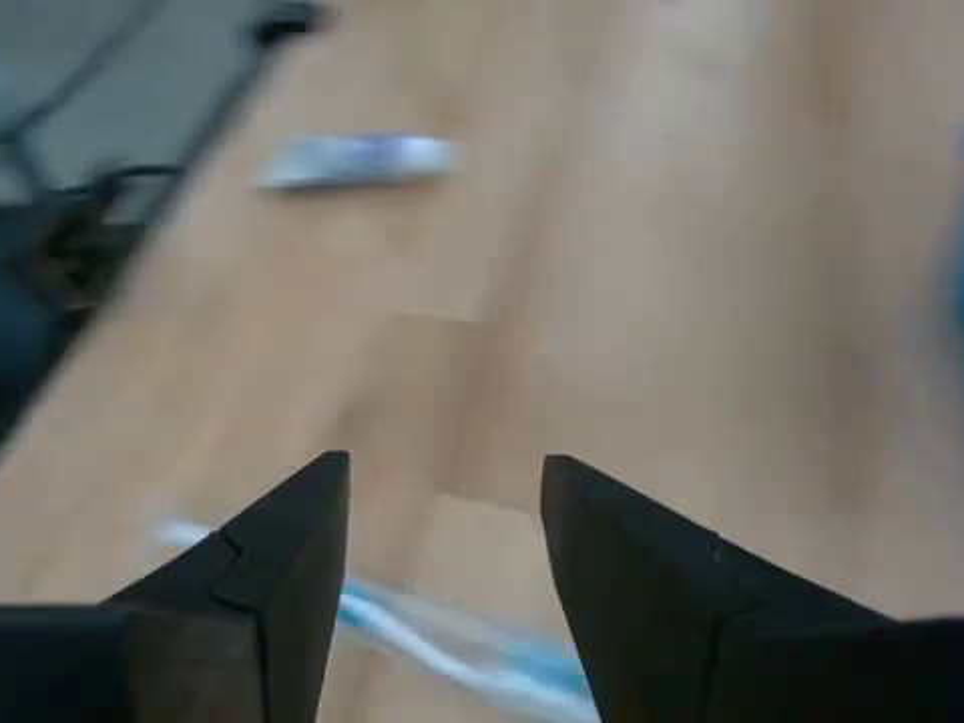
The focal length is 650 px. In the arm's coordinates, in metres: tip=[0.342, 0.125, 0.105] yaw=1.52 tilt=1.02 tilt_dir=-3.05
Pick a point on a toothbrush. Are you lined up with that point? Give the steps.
Toothbrush: pixel (432, 641)
Going straight down, the gripper lands at: (514, 647)
Gap right in the image ≈ -0.026 m
Gap up in the image ≈ 0.004 m
Image right, in the arm's axes = (cos(yaw), sin(yaw)) = (cos(1.52), sin(1.52)) = (0.051, 0.999)
Image up, in the arm's axes = (-sin(yaw), cos(yaw)) = (-0.999, 0.051)
Move = gap right × image right + gap up × image up = -0.026 × (0.051, 0.999) + 0.004 × (-0.999, 0.051) = (-0.005, -0.026) m
Target = tip + move = (0.342, 0.125) + (-0.005, -0.026) = (0.337, 0.099) m
Length of the move = √((-0.005)² + (-0.026)²) = 0.026 m
Lined up (within 0.02 m)? 0.026 ≥ 0.02, so no
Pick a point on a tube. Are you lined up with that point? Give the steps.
Tube: pixel (358, 161)
Going straight down, the gripper lands at: (514, 647)
Gap right in the image ≈ -0.055 m
Gap up in the image ≈ 0.232 m
Image right, in the arm's axes = (cos(yaw), sin(yaw)) = (cos(1.52), sin(1.52)) = (0.051, 0.999)
Image up, in the arm's axes = (-sin(yaw), cos(yaw)) = (-0.999, 0.051)
Move = gap right × image right + gap up × image up = -0.055 × (0.051, 0.999) + 0.232 × (-0.999, 0.051) = (-0.235, -0.043) m
Target = tip + move = (0.342, 0.125) + (-0.235, -0.043) = (0.107, 0.082) m
Length of the move = √((-0.235)² + (-0.043)²) = 0.239 m
Lined up (within 0.02 m)? 0.239 ≥ 0.02, so no
